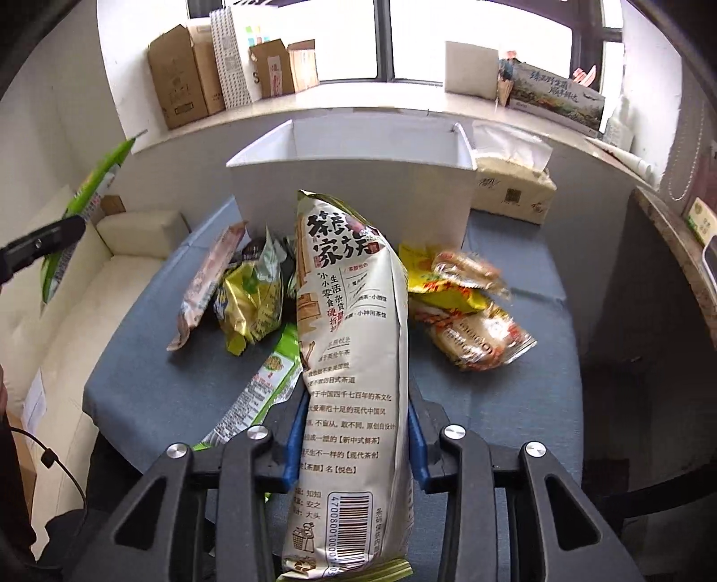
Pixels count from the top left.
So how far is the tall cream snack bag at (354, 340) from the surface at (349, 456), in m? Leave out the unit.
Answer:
0.044
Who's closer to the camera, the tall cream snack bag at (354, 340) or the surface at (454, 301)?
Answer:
tall cream snack bag at (354, 340)
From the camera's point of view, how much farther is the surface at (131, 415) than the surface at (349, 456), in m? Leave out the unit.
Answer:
0.134
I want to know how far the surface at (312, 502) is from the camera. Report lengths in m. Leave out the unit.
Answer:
0.069
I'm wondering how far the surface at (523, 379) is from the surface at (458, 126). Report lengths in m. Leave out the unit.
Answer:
0.371
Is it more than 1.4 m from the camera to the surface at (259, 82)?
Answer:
nope
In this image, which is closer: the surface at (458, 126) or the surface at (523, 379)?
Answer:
surface at (523, 379)
